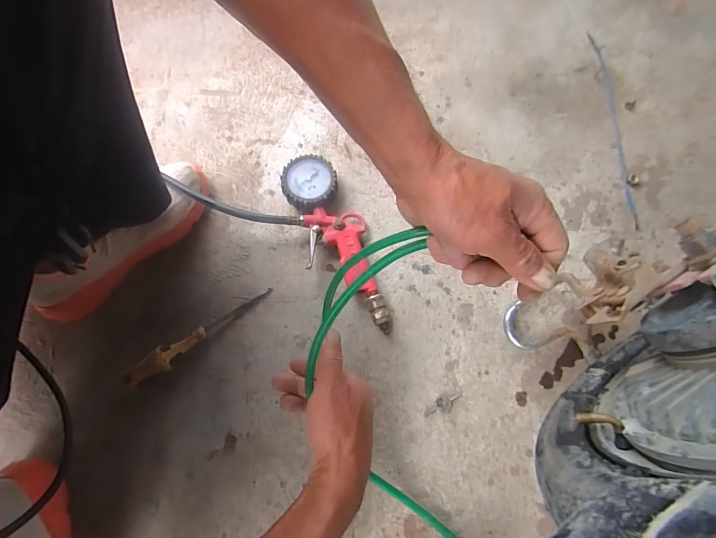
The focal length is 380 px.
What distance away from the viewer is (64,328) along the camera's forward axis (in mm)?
520

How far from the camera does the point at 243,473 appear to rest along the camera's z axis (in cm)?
44.9

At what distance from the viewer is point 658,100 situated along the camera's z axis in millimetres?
541

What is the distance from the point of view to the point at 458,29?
0.58 metres

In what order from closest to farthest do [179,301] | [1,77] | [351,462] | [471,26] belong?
[1,77] → [351,462] → [179,301] → [471,26]

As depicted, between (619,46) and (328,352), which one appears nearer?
(328,352)

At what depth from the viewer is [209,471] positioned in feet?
1.48

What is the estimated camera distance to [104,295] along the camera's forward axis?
1.732 ft

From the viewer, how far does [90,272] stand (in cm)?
46.2

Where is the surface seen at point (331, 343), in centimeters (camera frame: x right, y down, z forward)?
(-2.5, 7.2, 36.8)

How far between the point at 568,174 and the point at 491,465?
0.39 m

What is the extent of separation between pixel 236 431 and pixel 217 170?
1.190ft

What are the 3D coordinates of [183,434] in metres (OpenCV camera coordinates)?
(-0.216, 0.205, 0.472)

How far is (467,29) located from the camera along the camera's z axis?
0.58m

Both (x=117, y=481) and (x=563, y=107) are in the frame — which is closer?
(x=117, y=481)

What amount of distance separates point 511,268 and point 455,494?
0.980 feet

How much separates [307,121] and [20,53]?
376 mm

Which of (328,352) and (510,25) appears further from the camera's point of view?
(510,25)

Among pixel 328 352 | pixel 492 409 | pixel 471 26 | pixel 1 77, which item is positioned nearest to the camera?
pixel 1 77

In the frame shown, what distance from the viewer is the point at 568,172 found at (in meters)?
0.52

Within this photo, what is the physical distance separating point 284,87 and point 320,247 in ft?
0.86

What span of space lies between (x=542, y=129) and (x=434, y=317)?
1.013ft

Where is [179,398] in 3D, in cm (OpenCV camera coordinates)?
(-22.7, 16.4, 48.4)
